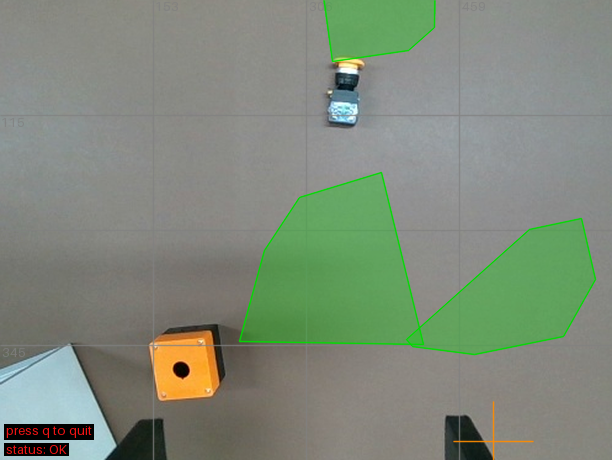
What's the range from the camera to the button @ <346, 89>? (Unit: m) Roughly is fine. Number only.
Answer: 0.59
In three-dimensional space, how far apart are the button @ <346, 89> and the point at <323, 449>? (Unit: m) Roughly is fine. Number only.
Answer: 0.49
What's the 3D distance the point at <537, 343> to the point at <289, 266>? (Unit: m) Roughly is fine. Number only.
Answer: 0.35
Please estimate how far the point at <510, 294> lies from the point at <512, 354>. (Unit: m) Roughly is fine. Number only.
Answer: 0.08
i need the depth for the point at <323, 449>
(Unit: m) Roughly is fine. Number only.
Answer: 0.66
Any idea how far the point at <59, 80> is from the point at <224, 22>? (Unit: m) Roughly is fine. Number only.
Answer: 0.23
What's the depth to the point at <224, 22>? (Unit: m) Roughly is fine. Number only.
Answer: 0.62
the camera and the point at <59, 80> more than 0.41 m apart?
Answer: Yep
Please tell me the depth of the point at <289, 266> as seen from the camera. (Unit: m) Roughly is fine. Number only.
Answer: 0.64
